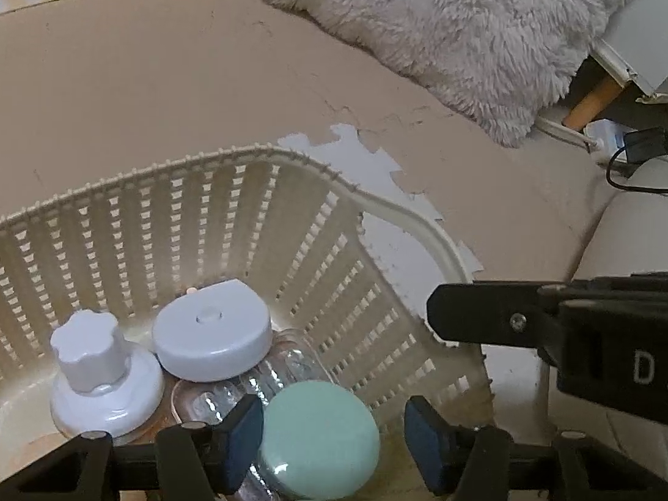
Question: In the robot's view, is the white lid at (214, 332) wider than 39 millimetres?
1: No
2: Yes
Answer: 2

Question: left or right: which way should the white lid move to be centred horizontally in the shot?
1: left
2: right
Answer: 2

